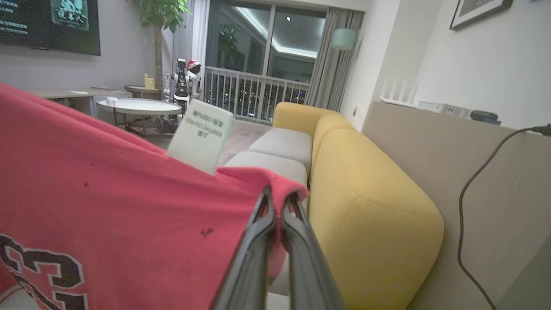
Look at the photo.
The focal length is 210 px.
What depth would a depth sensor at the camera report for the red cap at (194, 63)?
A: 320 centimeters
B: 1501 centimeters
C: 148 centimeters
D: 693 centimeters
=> A
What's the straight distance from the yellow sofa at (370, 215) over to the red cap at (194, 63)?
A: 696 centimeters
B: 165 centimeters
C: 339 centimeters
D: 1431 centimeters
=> C
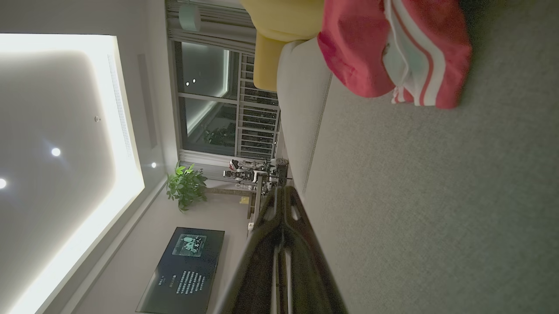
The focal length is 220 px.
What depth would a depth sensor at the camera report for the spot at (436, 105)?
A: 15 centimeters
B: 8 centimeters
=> A
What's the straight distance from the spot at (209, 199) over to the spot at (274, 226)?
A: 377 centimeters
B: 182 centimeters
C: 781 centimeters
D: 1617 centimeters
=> A
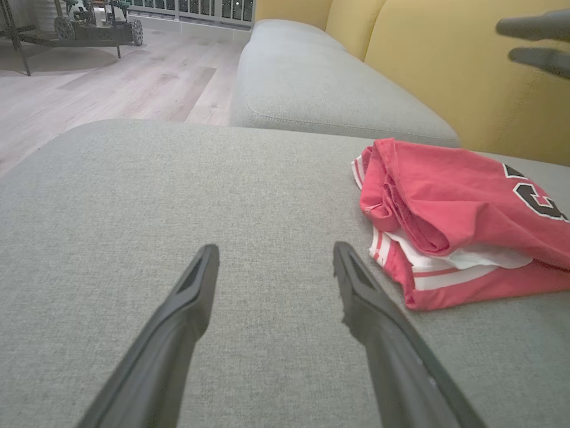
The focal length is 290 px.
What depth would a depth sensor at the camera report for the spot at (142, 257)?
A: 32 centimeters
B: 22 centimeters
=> B
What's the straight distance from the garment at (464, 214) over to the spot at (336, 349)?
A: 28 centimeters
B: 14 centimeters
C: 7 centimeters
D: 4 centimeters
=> B
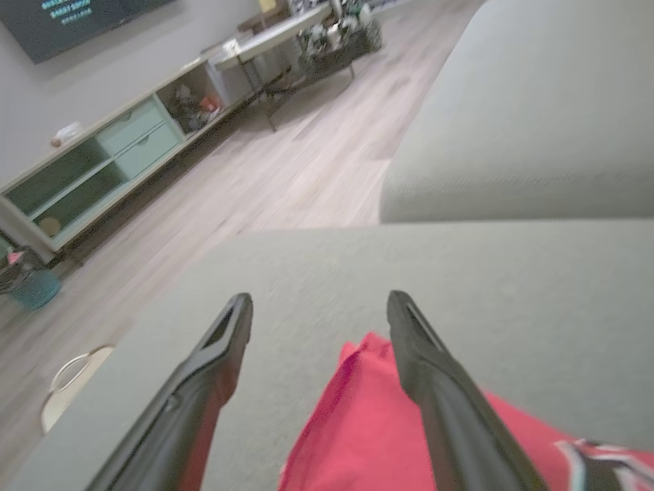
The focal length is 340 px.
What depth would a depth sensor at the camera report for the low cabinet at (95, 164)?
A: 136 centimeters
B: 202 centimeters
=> B
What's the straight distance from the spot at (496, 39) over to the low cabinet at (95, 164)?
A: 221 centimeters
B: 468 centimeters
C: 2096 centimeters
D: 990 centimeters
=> A
